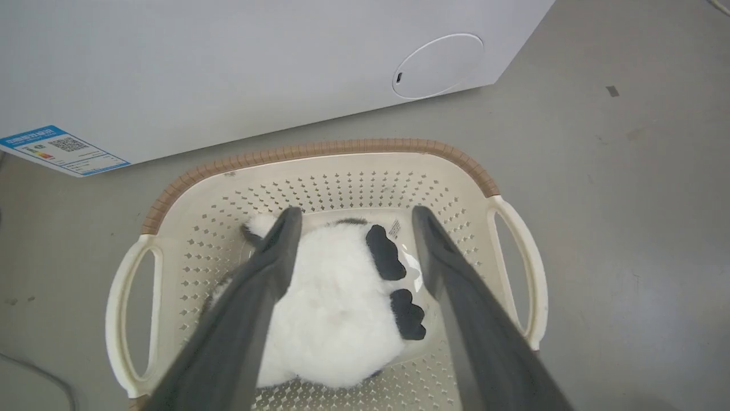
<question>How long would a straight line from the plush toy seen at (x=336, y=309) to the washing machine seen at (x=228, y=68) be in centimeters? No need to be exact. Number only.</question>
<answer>24</answer>
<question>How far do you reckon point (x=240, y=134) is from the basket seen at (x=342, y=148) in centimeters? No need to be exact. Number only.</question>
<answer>20</answer>
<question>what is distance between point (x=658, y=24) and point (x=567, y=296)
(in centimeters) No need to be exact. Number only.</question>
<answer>57</answer>
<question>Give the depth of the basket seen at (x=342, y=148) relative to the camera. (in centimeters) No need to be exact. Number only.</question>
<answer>25</answer>
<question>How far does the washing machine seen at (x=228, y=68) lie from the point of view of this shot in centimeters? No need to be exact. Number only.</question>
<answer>26</answer>
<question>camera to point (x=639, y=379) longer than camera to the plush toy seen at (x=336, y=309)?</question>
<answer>yes</answer>
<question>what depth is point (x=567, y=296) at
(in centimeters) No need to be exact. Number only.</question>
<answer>36</answer>
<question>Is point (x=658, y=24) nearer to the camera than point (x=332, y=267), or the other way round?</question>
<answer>point (x=332, y=267)</answer>
